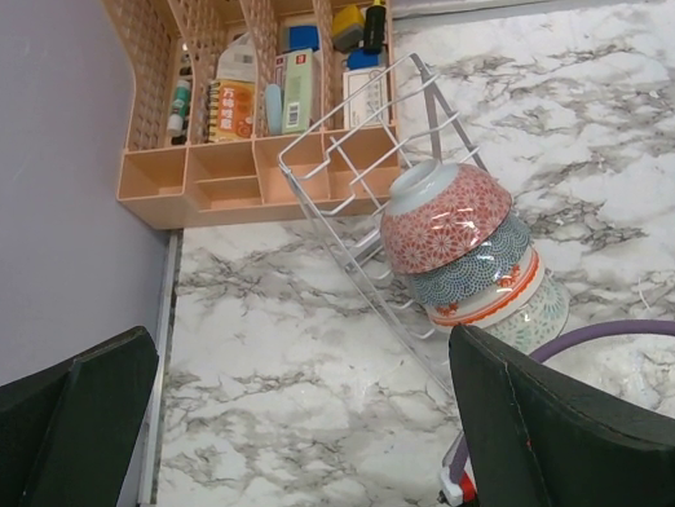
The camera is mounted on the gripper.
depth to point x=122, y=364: 0.125 m
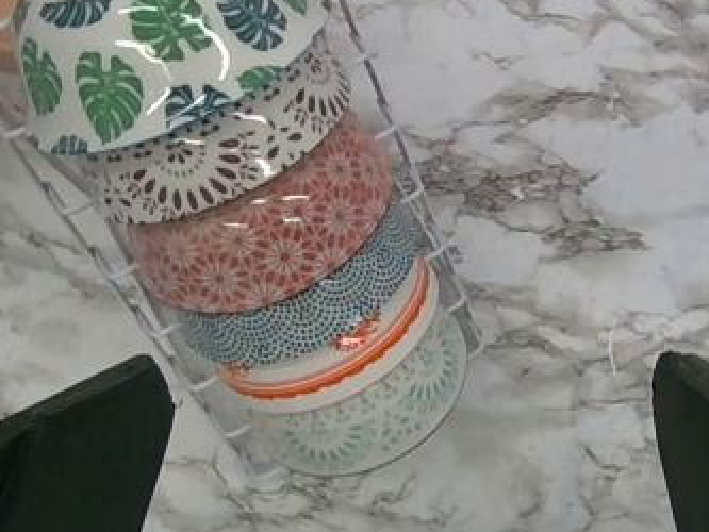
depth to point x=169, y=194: 0.299 m
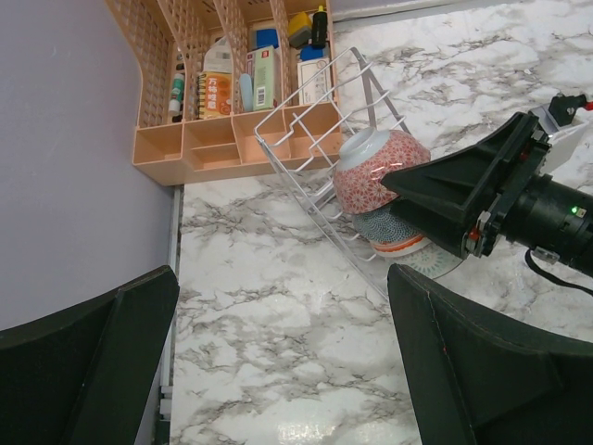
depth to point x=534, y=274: 0.499 m
